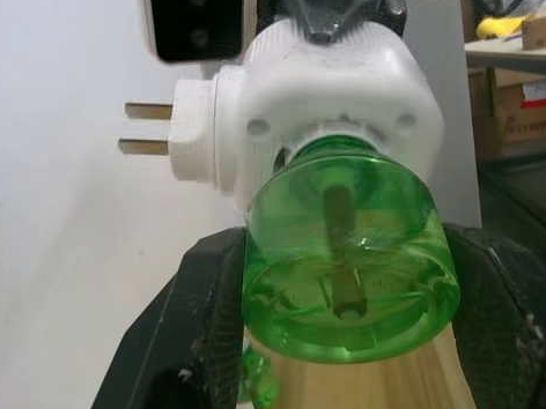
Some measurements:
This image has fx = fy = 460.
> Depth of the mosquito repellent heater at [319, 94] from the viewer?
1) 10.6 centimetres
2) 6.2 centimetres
1
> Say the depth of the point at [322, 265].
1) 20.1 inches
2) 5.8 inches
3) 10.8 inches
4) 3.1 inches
4
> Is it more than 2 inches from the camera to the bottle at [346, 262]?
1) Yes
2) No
1
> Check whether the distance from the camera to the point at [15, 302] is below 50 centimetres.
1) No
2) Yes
2
